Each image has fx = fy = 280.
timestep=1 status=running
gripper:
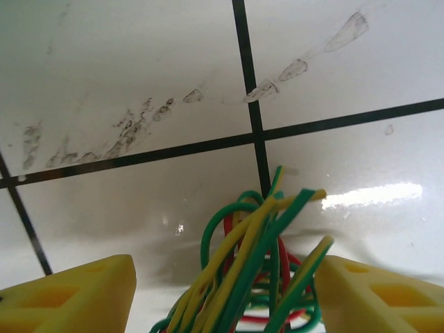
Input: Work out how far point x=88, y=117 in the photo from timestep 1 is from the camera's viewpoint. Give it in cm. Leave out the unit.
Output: 10.1
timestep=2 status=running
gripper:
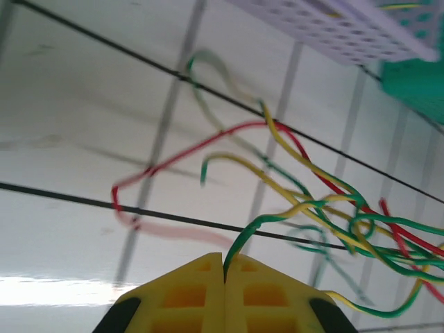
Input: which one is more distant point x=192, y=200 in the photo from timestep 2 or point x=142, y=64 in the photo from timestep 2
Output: point x=192, y=200 in the photo from timestep 2
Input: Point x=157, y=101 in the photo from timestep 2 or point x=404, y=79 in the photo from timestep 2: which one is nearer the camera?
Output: point x=157, y=101 in the photo from timestep 2
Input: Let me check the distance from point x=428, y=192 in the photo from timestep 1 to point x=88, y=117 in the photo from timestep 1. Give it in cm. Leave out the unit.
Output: 13.4
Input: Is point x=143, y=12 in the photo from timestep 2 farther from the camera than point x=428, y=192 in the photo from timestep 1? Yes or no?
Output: Yes.
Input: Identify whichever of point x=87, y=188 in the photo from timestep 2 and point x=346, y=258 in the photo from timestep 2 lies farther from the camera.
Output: point x=346, y=258 in the photo from timestep 2
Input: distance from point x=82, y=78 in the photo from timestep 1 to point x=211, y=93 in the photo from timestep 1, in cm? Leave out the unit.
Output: 4.6
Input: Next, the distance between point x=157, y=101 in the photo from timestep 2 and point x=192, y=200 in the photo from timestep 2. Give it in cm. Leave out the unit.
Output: 7.7
